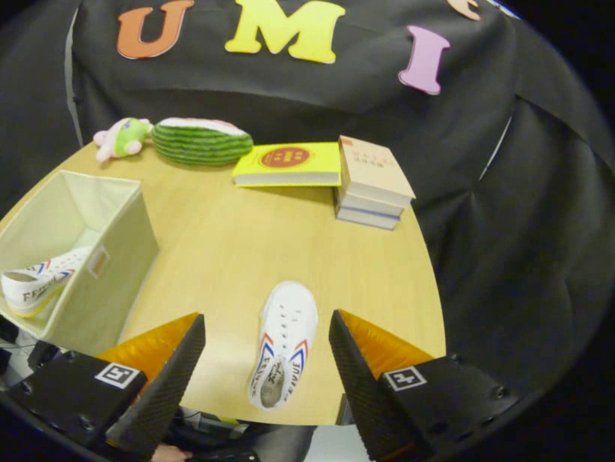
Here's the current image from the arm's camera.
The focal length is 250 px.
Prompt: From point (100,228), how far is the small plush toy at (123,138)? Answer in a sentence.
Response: Taking depth into account, point (100,228) and the small plush toy at (123,138) are 37.0cm apart.

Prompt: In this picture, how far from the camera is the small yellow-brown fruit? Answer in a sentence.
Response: There isn't a small yellow-brown fruit in this view.

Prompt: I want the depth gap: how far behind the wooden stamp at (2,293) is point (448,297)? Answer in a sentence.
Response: I don't see a wooden stamp.

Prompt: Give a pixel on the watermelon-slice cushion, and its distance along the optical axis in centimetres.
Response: (200,142), 55.4cm

